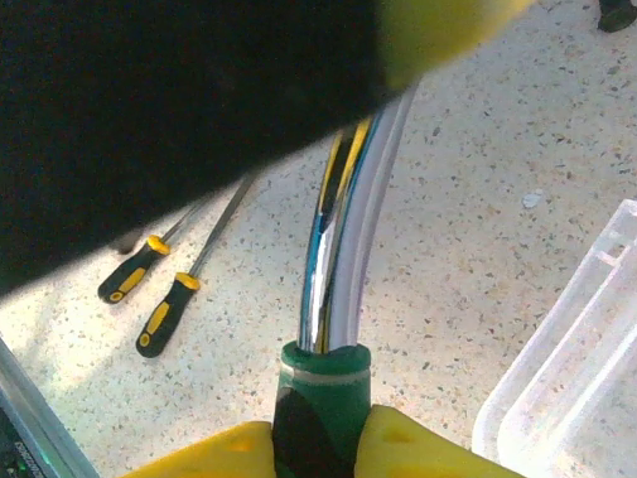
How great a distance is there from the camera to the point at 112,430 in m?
0.324

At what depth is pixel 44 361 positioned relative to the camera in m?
0.378

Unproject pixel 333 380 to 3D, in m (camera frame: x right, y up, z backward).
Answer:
(0.002, -0.022, -0.078)

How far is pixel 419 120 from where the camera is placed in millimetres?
278

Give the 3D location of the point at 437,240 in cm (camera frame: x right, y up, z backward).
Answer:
(6.1, -0.1, -25.5)

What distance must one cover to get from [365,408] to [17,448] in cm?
38.8

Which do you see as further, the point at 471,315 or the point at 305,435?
the point at 471,315

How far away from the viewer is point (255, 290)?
300 millimetres

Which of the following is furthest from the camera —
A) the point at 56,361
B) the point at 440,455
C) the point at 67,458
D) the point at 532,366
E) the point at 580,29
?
the point at 56,361

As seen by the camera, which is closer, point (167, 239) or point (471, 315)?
point (471, 315)

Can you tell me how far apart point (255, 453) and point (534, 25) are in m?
0.265

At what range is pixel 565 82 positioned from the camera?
0.246 m

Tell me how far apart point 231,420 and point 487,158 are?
0.665 ft

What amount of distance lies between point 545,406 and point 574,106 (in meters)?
0.141

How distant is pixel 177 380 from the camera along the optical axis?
1.015 ft

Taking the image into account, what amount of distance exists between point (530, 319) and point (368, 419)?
0.539 ft

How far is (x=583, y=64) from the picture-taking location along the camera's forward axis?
0.800 feet

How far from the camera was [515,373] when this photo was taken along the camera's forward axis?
0.221 metres

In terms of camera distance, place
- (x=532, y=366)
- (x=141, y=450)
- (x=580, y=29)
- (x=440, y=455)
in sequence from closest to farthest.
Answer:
(x=440, y=455), (x=532, y=366), (x=580, y=29), (x=141, y=450)

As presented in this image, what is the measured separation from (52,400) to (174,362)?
125mm

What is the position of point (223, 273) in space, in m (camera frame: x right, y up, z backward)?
(-0.061, -0.022, -0.315)

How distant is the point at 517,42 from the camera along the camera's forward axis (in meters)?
0.263
